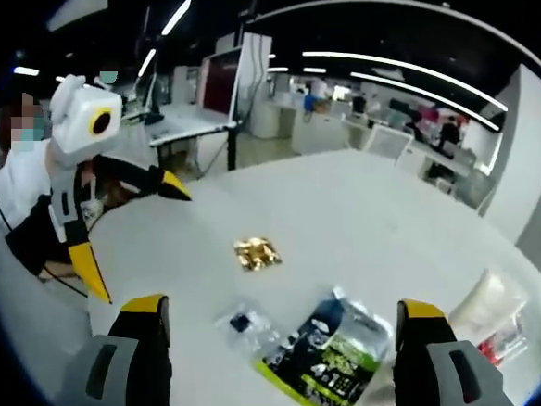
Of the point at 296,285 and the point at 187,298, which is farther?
the point at 296,285

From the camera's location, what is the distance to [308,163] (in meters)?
0.690

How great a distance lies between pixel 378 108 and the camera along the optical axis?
3.150 m

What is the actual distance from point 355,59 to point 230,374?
4.651 meters

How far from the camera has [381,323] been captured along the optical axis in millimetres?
199

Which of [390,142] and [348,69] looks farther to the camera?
[348,69]

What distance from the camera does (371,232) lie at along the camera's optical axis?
14.85 inches

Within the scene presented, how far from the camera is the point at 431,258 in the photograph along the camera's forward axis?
308 millimetres

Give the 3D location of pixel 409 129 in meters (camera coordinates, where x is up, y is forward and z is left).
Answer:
(1.461, 2.886, -2.650)

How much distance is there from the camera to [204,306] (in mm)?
219

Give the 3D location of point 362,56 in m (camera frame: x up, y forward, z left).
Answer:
(3.067, 2.863, -1.821)

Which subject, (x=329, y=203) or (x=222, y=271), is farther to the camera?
(x=329, y=203)

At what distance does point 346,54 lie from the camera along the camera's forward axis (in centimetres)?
301.0

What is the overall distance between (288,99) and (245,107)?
3.382 feet

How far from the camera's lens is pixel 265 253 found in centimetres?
31.1

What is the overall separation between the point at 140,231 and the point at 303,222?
332 mm

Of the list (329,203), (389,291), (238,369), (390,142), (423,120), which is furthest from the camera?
(423,120)

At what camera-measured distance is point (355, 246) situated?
33.9cm

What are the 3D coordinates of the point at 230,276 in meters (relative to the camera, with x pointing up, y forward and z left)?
(-0.106, 0.267, 0.060)

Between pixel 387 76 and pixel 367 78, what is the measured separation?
0.450 metres

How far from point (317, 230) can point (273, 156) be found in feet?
7.728

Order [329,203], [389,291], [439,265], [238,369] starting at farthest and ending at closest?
[329,203] → [439,265] → [389,291] → [238,369]

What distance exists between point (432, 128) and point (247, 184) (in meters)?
4.065
